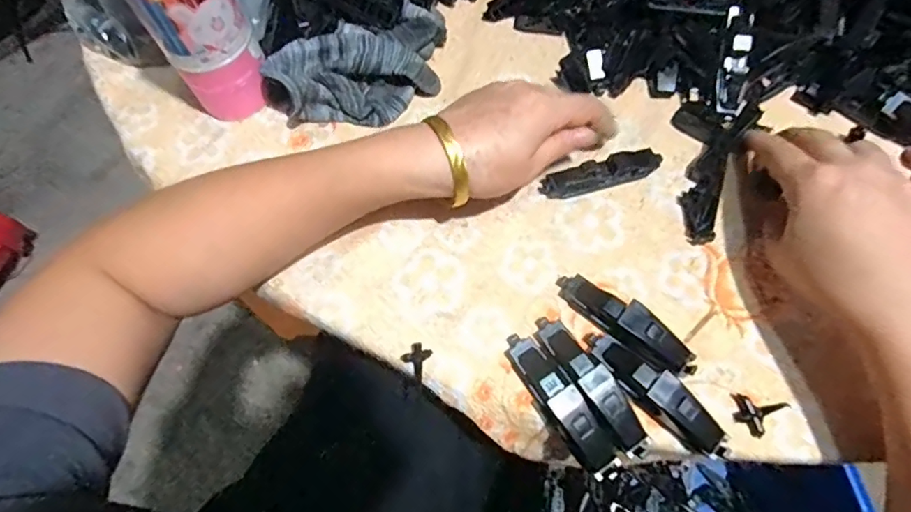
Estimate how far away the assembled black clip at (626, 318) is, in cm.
29.4
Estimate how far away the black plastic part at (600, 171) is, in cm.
34.3
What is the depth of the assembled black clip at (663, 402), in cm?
27.8
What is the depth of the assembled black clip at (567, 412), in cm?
27.8
